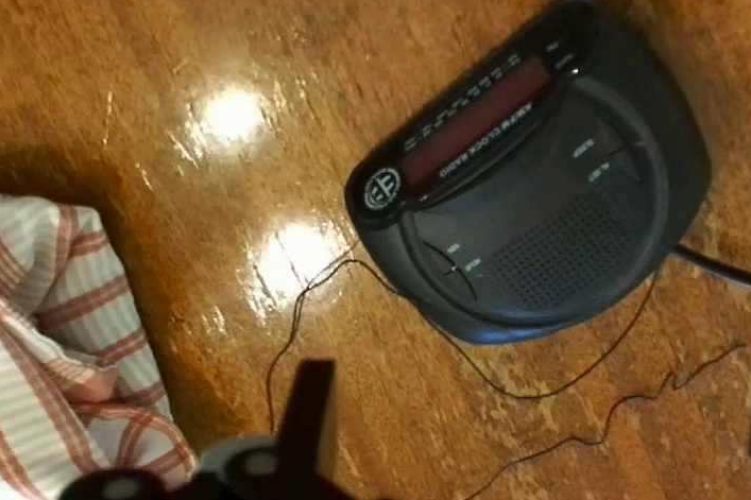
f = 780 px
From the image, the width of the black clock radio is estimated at 5.1 inches.
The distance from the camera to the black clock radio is 11.4 inches.
